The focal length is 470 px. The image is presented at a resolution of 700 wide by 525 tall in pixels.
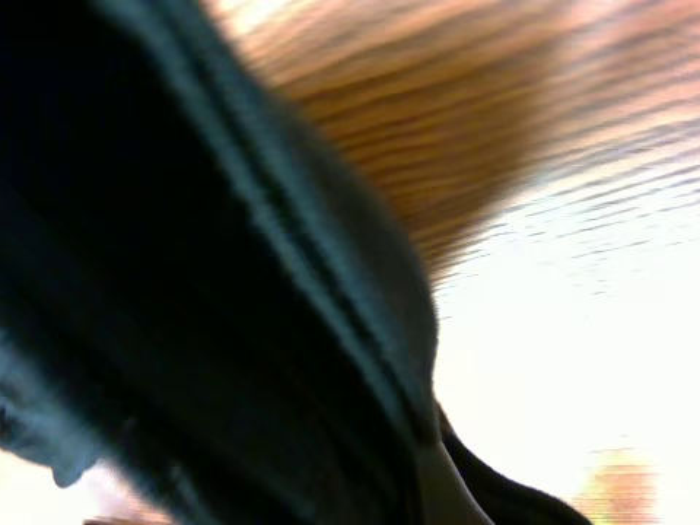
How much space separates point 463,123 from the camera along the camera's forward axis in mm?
176

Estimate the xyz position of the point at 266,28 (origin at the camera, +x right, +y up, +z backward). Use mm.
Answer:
(-32, 92, -187)

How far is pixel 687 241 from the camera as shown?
166 millimetres

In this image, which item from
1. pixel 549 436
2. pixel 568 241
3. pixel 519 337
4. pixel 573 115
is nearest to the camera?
pixel 573 115

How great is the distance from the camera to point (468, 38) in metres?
0.159

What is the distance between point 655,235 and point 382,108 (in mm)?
115

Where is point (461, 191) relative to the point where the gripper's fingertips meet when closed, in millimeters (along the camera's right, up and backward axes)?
(40, 63, -96)

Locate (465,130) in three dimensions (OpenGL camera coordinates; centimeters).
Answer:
(4.4, 5.0, -17.7)

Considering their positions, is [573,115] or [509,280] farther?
[509,280]

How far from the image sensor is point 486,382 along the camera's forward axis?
24.3 cm

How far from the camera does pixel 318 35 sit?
180mm

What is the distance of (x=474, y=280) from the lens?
0.212 m

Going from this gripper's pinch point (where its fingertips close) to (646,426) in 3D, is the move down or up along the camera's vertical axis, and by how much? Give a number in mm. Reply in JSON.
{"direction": "down", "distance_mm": 45}

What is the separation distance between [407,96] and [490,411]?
0.172 metres

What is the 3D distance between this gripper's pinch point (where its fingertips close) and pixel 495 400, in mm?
173

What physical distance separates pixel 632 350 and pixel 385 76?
0.157 meters

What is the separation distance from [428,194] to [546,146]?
0.166 feet

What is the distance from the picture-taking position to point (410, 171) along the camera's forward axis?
0.195 metres

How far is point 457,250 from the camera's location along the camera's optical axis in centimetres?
20.6

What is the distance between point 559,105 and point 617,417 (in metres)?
0.156

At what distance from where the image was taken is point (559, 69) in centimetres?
15.3

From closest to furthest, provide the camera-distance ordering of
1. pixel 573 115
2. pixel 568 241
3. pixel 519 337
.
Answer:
pixel 573 115
pixel 568 241
pixel 519 337

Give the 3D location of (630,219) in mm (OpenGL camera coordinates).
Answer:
(106, 16, -170)

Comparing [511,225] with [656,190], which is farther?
[511,225]

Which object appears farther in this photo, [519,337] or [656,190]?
[519,337]

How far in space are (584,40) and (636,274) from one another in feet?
0.304
